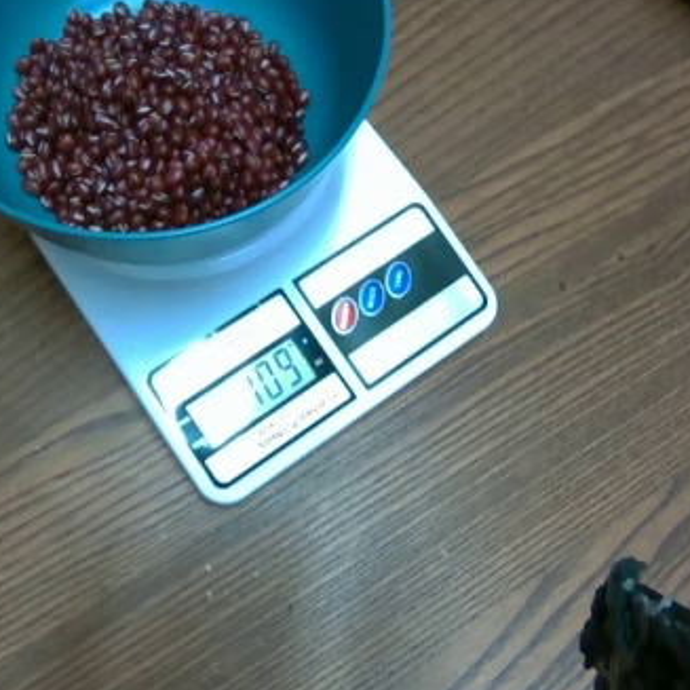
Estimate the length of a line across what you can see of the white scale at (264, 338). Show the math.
Actual size ≈ 15.0 cm
Edge pixels: (126, 378), (416, 185)
Size in the image = sqrt((416 - 126)^2 + (378 - 185)^2) = 348 px
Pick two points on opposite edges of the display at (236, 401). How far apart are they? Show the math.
Actual size ≈ 5.2 cm
Edge pixels: (198, 427), (303, 357)
Size in the image = sqrt((303 - 198)^2 + (427 - 357)^2) = 126 px
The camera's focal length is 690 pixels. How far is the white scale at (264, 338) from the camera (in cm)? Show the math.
Distance = focal length * actual size / size in the image = 690 * 15.0 / 348 = 29.7 cm
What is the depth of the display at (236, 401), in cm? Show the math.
Distance = focal length * actual size / size in the image = 690 * 5.2 / 126 = 28.5 cm
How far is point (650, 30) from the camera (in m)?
0.35
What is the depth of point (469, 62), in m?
0.34
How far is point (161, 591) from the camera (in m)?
0.28
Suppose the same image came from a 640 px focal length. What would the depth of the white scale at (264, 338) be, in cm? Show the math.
Distance = focal length * actual size / size in the image = 640 * 15.0 / 348 = 27.6 cm
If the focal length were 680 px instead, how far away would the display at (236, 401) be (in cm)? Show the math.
Distance = focal length * actual size / size in the image = 680 * 5.2 / 126 = 28.1 cm
